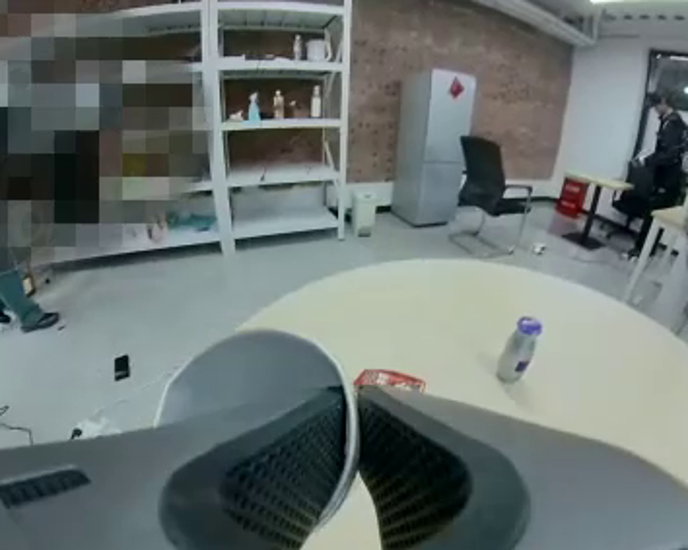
**Is it the small blue-capped bottle at (519, 348) or the point at (498, 86) that's closer to the camera? Don't guess: give "none" if it isn't shown.**
small blue-capped bottle at (519, 348)

**Camera distance of the point at (173, 34) in meters?**
1.76

